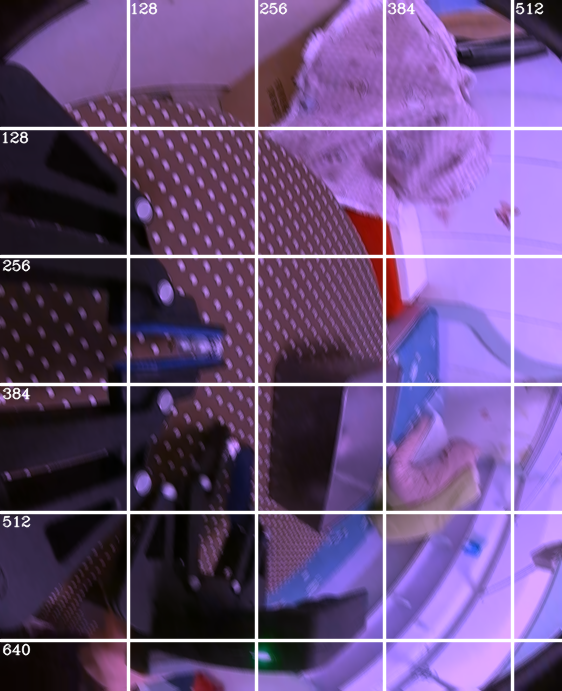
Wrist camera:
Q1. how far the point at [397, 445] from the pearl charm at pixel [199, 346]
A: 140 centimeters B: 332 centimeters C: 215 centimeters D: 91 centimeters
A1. A

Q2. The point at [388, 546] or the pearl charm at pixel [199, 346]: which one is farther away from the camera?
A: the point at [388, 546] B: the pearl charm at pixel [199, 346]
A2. A

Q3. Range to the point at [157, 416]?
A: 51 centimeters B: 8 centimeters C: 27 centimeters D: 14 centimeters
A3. B

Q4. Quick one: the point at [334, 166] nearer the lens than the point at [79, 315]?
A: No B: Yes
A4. A

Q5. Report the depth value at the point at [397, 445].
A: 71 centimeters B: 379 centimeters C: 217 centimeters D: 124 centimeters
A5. D

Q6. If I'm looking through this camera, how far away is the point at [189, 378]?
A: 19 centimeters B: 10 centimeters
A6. B

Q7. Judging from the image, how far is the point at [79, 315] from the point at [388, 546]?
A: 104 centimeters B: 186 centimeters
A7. B

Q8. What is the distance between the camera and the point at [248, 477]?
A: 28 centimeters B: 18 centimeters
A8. B

